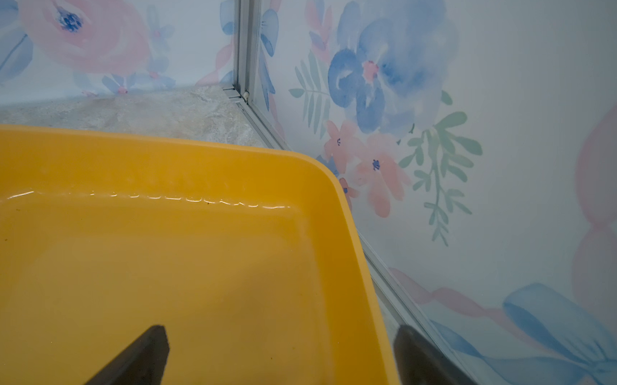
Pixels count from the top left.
Operator: I want to know how far the spot at pixel (x=492, y=10) is from the camera.
Robot: 194 mm.
Operator: Distance of the spot at pixel (x=440, y=73) from the lens?
Robot: 232 mm.
Operator: Give an estimate of the distance between the spot at pixel (x=440, y=73) and the spot at pixel (x=310, y=67).
Robot: 188 mm.
Operator: If I'm looking through this camera, how far away is the spot at pixel (x=572, y=247)?
Robot: 194 mm.
Operator: If I'm looking through this camera, how far away is the spot at pixel (x=539, y=68)?
Robot: 183 mm.
Operator: Tell me if the spot at pixel (x=288, y=124) is nearer to the camera than 250 mm.
Robot: Nope.
